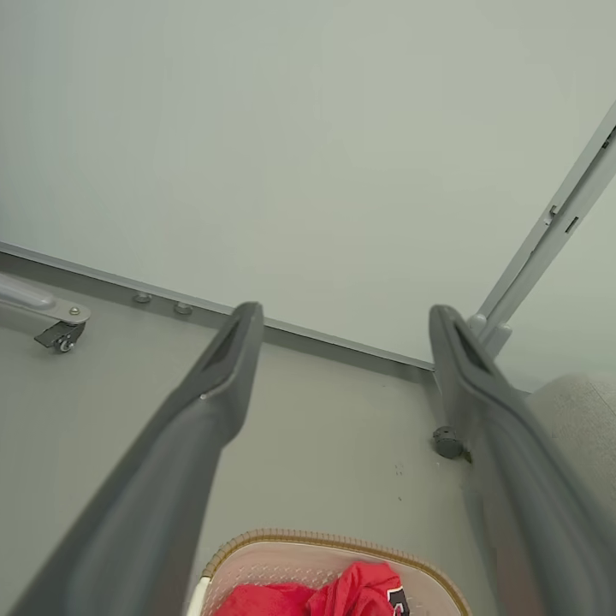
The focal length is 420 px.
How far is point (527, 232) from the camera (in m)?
0.803
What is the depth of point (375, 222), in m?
0.767
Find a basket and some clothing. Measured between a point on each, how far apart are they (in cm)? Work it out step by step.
Basket: at (269, 557), depth ≈ 44.4 cm
Clothing: at (364, 593), depth ≈ 42.4 cm
Gap across the image ≈ 10.5 cm
Depth gap = 44.4 − 42.4 = 2.0 cm
Distance = √(gap across the image² + depth gap²) = √(10.5² + 2.0²) = 10.7 cm
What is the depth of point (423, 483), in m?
0.759
